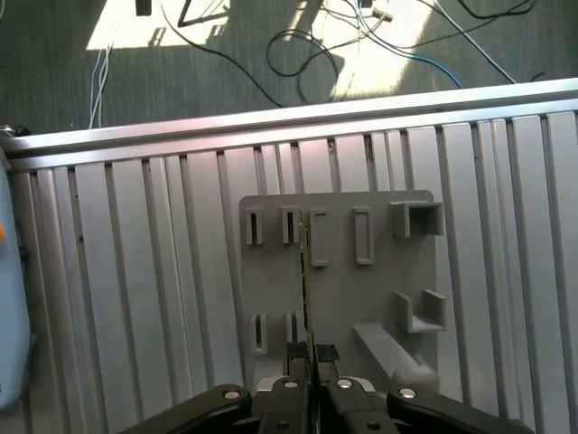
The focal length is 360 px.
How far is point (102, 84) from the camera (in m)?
1.193
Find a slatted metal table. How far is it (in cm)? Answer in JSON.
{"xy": [136, 289], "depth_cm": 37.9}
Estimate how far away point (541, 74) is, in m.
1.246
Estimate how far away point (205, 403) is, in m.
0.096
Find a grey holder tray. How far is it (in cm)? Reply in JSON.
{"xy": [379, 299], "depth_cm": 38.0}
